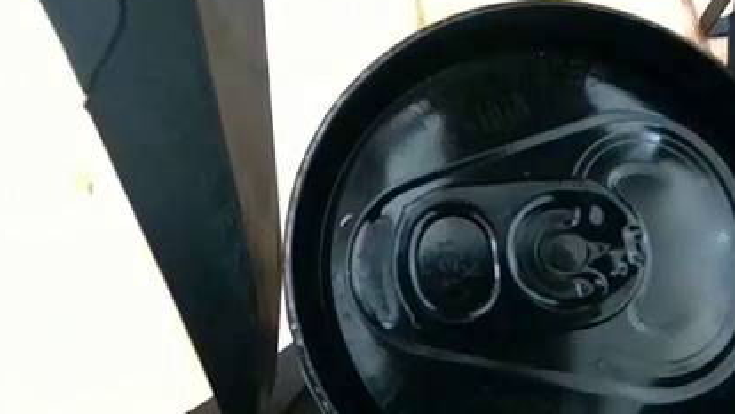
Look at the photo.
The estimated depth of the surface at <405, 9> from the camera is 339 mm.
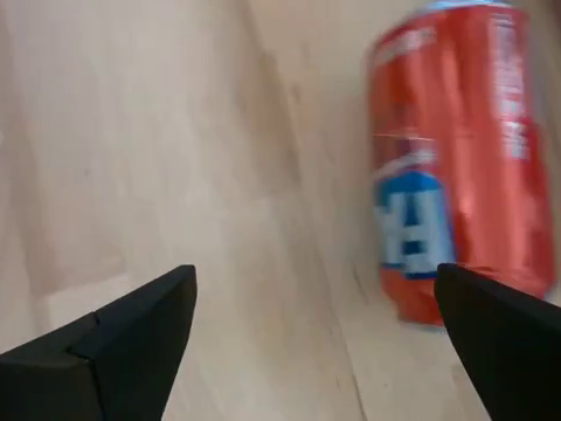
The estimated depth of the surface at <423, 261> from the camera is 133 mm.
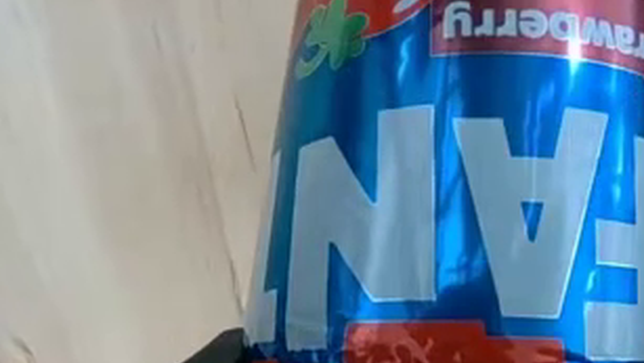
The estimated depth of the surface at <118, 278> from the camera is 253 mm.
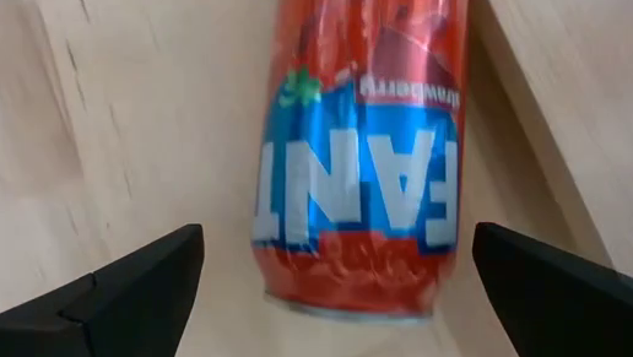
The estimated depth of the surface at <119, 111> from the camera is 155 mm.
